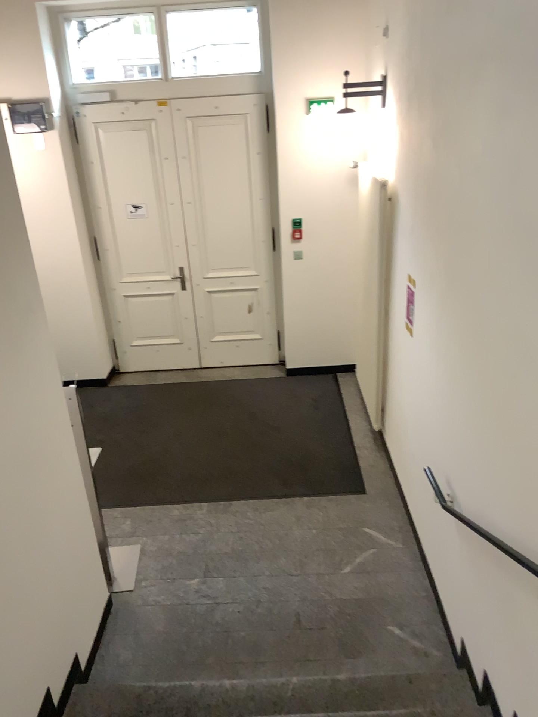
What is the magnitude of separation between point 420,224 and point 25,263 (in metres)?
2.01

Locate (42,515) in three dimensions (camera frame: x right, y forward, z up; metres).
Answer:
(-1.01, 2.67, -0.74)

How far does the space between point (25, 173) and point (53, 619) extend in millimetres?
2100

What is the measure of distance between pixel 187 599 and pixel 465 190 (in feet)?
8.89

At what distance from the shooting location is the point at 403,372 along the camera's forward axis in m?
3.81

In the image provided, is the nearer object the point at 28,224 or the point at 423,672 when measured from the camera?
the point at 423,672

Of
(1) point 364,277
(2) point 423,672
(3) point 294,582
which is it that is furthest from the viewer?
(1) point 364,277

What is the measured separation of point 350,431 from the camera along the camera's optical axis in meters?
4.97

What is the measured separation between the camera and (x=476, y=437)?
2486mm

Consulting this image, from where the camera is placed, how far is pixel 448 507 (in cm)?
284

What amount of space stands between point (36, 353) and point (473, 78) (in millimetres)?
2136

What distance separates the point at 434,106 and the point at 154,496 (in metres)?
3.19

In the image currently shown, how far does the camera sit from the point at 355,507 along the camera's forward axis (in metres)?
4.21

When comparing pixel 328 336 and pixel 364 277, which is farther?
pixel 328 336

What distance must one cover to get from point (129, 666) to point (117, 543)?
101 centimetres

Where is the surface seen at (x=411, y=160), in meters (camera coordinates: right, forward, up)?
(0.80, 3.32, 1.06)

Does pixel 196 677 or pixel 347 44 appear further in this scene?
pixel 347 44

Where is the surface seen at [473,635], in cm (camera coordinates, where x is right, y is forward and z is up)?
(90, 261, -125)

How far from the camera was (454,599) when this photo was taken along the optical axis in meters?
2.88

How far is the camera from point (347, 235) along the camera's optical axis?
4527 mm

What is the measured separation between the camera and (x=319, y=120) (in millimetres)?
4352

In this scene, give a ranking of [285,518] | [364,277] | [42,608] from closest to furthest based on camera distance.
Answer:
[42,608] → [285,518] → [364,277]

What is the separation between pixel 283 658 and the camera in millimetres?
3082
